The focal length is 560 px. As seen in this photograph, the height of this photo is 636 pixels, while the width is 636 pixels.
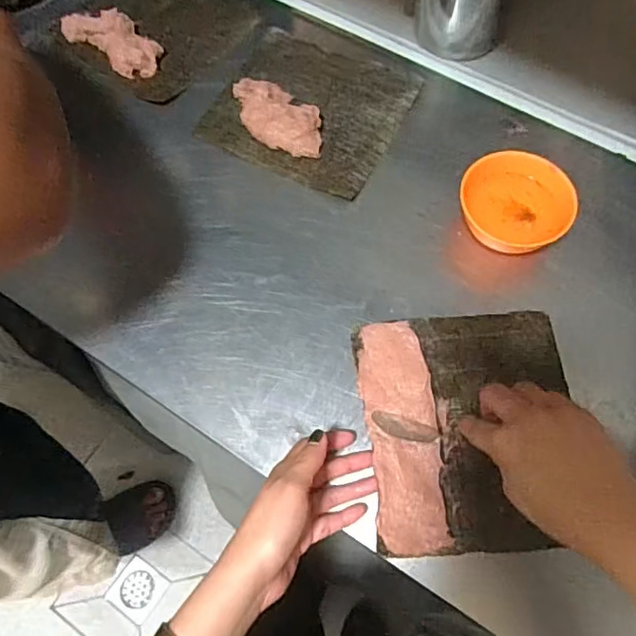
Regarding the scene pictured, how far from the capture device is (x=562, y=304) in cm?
53.2

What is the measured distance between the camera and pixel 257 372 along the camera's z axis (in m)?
0.51

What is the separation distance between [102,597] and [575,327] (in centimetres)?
112.6

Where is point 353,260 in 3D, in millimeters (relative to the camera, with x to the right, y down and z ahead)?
(35, -57, 554)

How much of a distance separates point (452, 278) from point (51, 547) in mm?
592

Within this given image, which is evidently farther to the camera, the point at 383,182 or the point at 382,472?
the point at 383,182

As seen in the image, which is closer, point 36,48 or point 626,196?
point 626,196

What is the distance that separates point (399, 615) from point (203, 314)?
879 mm

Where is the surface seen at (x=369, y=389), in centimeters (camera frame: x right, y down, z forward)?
(4.5, 6.3, 49.0)

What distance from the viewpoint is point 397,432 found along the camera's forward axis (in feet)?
1.50

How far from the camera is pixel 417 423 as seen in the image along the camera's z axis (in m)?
0.47

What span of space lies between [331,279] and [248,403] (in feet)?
0.48

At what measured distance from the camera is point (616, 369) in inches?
20.15

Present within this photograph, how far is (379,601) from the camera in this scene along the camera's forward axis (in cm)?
114.4

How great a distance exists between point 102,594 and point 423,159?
111.9 centimetres

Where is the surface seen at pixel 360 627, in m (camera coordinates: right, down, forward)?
(0.086, 0.628, 1.134)

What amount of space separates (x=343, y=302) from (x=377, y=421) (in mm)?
127

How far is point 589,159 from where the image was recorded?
60.1 centimetres

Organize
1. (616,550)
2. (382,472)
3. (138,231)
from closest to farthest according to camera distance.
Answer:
(616,550) → (382,472) → (138,231)

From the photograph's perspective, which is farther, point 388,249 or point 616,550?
point 388,249

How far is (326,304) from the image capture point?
0.54 meters

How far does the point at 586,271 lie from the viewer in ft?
1.80

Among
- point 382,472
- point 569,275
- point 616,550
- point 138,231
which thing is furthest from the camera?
point 138,231
